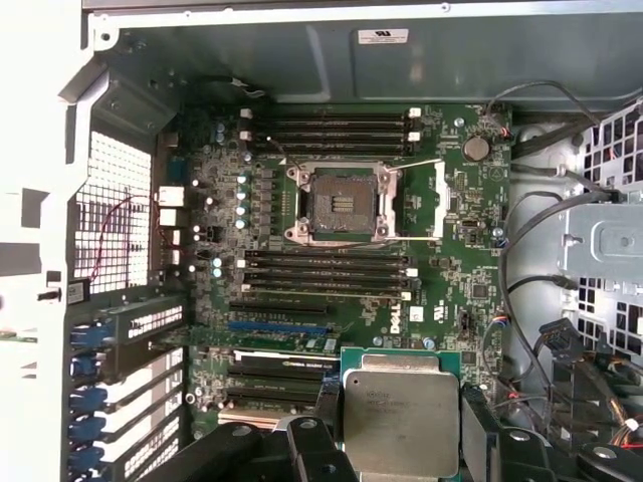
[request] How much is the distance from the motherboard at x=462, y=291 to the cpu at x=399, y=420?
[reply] I'd say 221 mm.
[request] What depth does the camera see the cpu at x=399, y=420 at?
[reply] Maybe 150 mm.
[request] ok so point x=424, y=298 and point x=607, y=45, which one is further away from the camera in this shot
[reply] Point x=424, y=298 is further.
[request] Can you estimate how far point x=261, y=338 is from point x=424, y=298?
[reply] Best guess: 145 mm.
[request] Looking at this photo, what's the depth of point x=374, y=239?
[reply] 354 mm, roughly.
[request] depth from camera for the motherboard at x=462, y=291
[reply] Estimated at 347 mm.
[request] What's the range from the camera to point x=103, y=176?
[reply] It's 281 mm away.
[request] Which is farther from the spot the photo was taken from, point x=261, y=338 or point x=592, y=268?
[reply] The more distant is point x=261, y=338.
